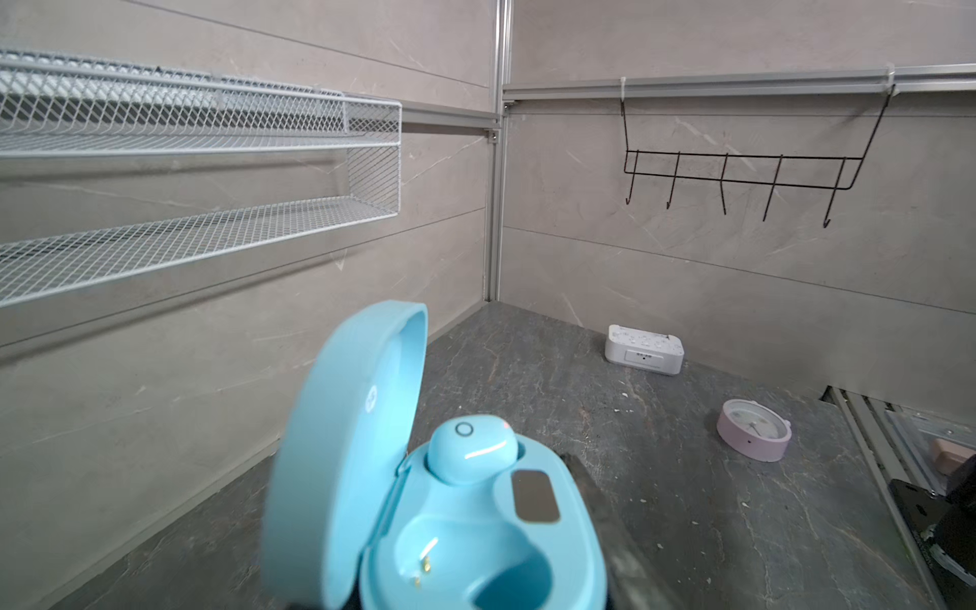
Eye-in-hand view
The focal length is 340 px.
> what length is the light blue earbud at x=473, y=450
2 cm.
